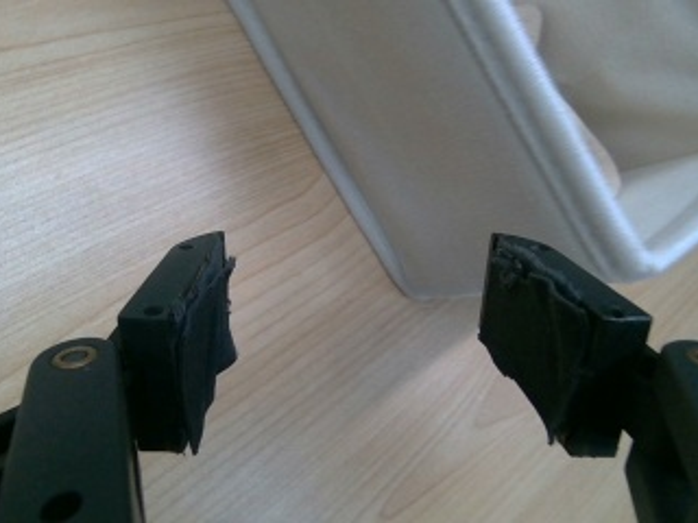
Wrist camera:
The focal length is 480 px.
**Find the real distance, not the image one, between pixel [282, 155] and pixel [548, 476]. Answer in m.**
0.192

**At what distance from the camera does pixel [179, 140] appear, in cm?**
17.0

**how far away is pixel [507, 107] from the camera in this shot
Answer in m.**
0.117

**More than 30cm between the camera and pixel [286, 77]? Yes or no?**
No

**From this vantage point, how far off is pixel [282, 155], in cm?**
18.8

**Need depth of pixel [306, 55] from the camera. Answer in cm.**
17.2

